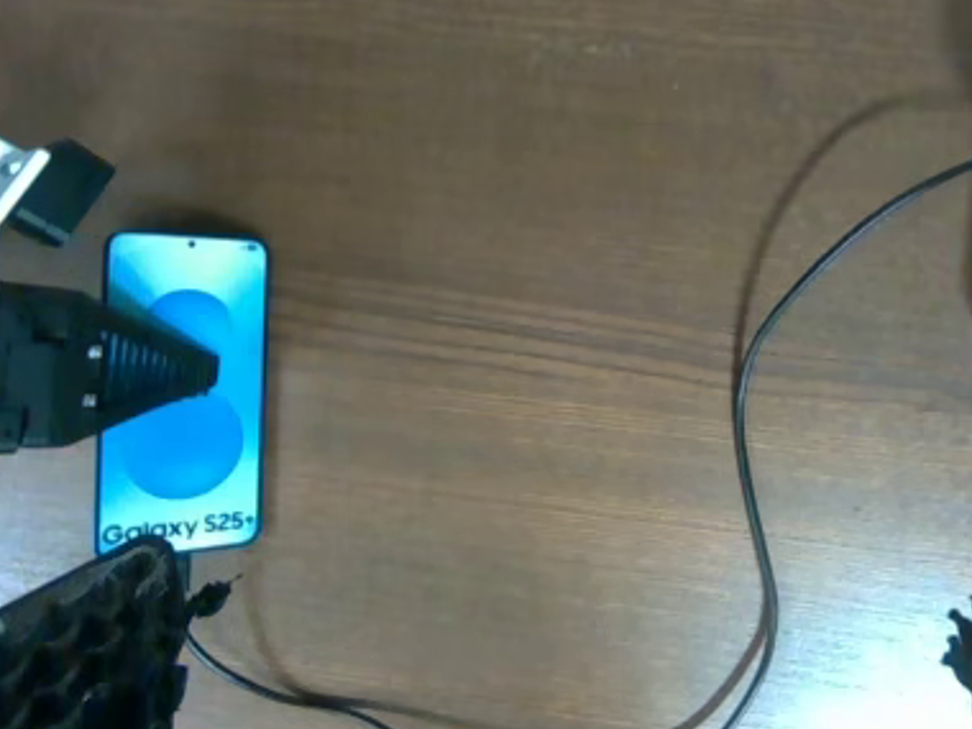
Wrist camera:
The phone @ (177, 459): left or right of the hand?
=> Looks like left.
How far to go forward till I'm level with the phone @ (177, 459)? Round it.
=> 27 centimeters along the approach axis.
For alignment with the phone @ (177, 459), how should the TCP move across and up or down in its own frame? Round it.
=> It's 21 centimeters left and 18 centimeters down.
